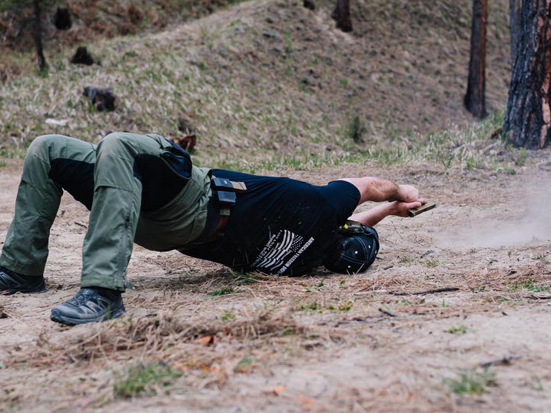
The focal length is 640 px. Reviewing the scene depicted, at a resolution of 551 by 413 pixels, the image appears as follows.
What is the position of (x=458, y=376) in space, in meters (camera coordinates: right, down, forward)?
(0.58, 0.54, 2.03)

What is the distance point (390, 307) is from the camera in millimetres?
2910

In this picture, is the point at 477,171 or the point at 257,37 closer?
the point at 477,171

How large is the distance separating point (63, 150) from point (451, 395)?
2.44 m

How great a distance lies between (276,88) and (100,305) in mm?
12373

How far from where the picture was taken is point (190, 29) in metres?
16.1

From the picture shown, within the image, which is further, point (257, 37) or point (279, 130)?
point (257, 37)

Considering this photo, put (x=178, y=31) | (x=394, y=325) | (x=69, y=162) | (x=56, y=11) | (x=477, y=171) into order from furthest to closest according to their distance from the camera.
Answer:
(x=56, y=11)
(x=178, y=31)
(x=477, y=171)
(x=69, y=162)
(x=394, y=325)

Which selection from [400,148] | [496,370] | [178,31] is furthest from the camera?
[178,31]

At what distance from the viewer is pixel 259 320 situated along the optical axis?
2613 millimetres

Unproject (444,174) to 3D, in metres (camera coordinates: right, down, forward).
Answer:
(1.96, -0.37, 7.35)

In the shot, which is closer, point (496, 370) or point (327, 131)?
point (496, 370)

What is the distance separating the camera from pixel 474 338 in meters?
2.36

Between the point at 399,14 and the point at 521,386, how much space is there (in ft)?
61.6

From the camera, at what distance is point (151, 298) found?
3.40 m

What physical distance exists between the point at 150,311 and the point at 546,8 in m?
6.77

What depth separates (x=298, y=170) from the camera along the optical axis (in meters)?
8.36

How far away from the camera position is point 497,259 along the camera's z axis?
398 centimetres

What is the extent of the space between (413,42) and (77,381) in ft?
58.9

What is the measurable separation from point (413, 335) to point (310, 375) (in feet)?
1.83

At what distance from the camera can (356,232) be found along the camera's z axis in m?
3.94

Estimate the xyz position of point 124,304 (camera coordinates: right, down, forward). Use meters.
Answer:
(-0.78, 0.51, 3.30)

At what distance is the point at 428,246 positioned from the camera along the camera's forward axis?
4679 millimetres
